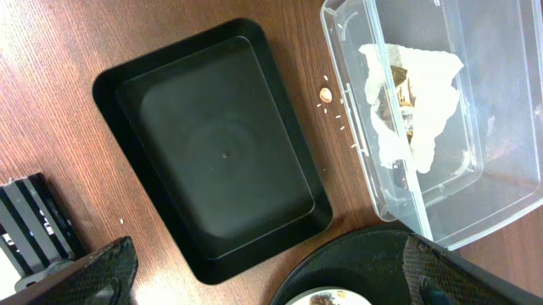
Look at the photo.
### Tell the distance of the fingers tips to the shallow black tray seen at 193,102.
10.6 in.

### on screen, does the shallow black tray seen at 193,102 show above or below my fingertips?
Above.

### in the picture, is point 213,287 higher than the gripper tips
No.

